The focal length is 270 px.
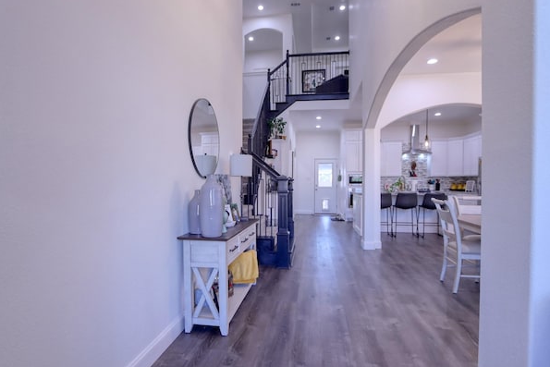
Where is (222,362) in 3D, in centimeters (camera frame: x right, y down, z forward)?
(-36, 122, 178)

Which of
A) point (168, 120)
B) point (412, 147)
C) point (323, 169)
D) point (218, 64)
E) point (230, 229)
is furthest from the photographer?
point (323, 169)

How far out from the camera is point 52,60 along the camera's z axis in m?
1.12

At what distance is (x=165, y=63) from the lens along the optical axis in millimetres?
1973

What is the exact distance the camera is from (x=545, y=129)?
1132 millimetres

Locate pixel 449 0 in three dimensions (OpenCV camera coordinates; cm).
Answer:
(113, -118, 176)

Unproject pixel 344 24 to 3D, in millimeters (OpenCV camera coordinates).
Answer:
(2148, -4937, 8394)

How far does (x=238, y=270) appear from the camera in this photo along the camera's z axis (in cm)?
286

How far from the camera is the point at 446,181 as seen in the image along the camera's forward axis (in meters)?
7.56

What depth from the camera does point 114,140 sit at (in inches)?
57.1

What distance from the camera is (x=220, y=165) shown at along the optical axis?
3.19m

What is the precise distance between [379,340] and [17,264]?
228 cm

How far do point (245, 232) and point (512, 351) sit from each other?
6.68ft

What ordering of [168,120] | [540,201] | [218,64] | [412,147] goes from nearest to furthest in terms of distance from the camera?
[540,201] < [168,120] < [218,64] < [412,147]

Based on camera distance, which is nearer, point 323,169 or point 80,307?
point 80,307

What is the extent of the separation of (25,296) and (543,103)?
2231 mm

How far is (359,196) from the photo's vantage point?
21.7ft

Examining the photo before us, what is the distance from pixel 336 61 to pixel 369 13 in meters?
4.25

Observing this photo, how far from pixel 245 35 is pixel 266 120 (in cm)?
330

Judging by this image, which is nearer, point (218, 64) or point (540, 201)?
point (540, 201)

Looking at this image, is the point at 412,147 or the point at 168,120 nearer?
the point at 168,120

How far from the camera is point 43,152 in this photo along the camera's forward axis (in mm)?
1078

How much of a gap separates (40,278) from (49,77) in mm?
832
